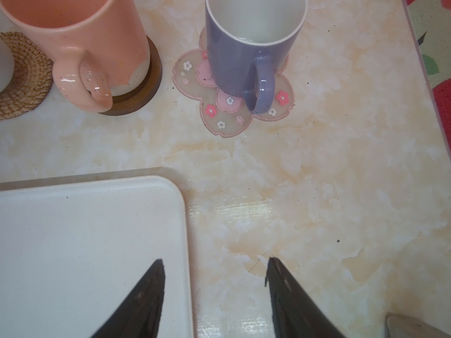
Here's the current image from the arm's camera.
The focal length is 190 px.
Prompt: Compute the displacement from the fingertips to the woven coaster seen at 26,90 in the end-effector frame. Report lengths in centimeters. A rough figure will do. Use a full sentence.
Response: Reaching the woven coaster seen at 26,90 means the fingers travel 22 cm left, 6 cm up and 17 cm forward.

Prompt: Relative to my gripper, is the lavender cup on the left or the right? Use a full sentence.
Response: Compared with the jaws, the lavender cup is off to the right.

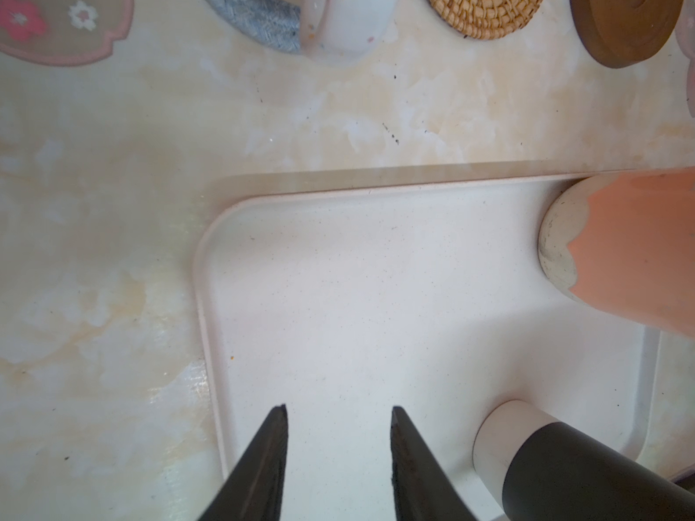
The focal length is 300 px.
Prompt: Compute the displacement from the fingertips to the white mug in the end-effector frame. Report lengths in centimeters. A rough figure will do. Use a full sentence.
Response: Reaching the white mug means the fingers travel 0 cm right, 10 cm up and 3 cm forward.

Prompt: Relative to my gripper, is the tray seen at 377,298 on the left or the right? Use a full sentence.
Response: Compared with the jaws, the tray is off to the right.

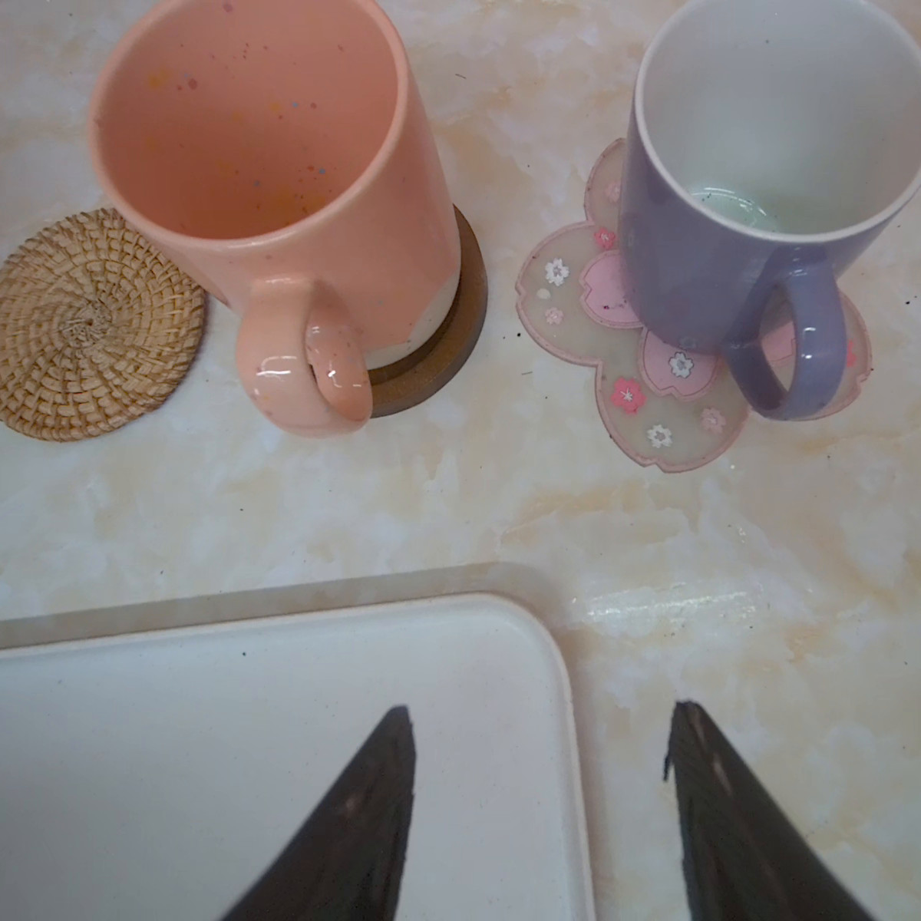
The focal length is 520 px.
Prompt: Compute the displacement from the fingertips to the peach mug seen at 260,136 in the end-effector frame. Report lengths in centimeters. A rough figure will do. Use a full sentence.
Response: Reaching the peach mug seen at 260,136 means the fingers travel 10 cm left, 10 cm up and 15 cm forward.

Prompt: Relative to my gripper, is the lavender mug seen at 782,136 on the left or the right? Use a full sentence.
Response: Compared with the jaws, the lavender mug seen at 782,136 is off to the right.

